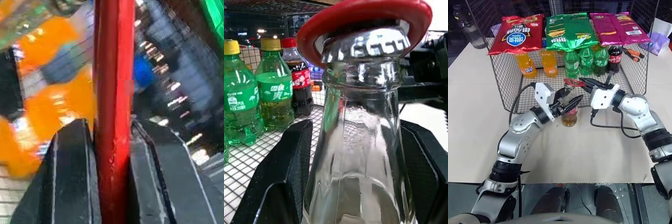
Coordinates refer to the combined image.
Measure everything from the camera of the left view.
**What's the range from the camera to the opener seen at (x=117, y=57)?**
Estimated at 2.7 inches.

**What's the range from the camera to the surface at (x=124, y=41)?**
Estimated at 2.6 inches.

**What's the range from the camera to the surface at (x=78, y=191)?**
Estimated at 2.7 inches.

